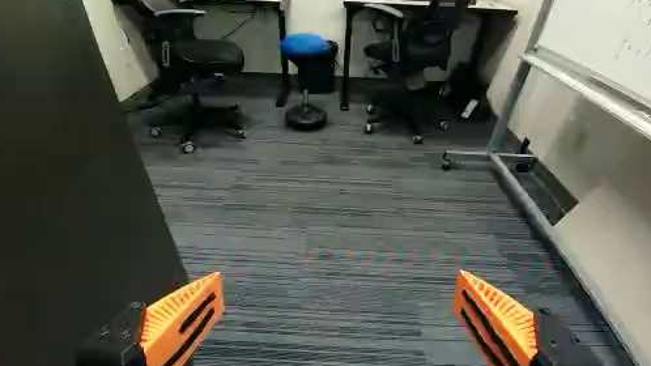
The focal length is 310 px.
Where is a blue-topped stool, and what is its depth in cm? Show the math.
Location: (311, 52)
Opposite edges: (309, 34), (309, 130)
Size in pixels = 130 - 34 = 96 px
Actual size ~ 63.3 cm
Depth = focal length * actual size / size in pixels = 310 * 63.3 / 96 = 204.4 cm
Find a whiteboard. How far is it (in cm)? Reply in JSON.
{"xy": [642, 16], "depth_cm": 95.8}
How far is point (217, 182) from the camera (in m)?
1.799
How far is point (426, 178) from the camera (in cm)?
190.7
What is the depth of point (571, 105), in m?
1.672
